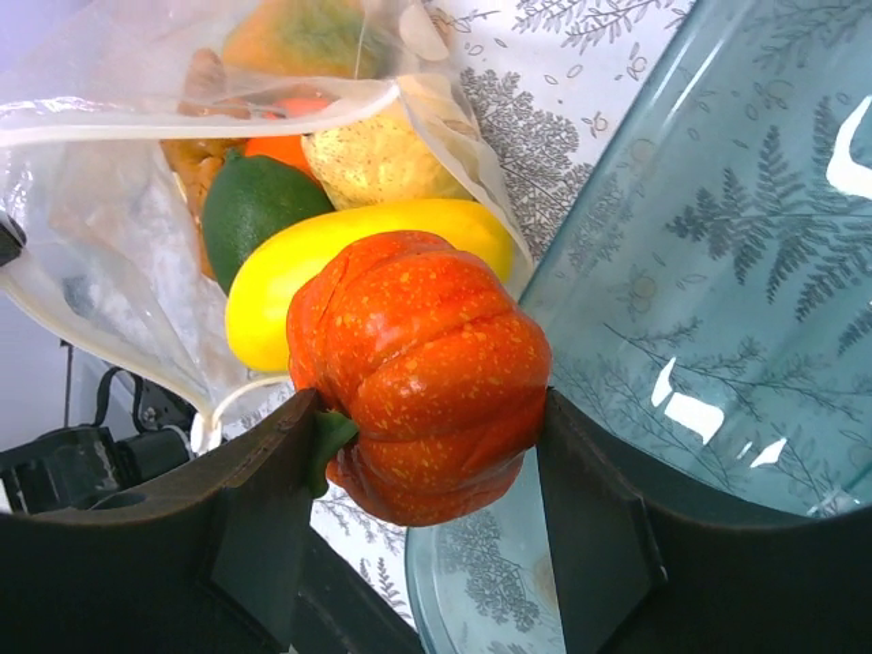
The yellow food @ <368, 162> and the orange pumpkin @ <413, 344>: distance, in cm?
12.9
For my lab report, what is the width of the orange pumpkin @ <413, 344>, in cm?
5.6
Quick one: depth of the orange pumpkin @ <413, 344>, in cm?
11.7
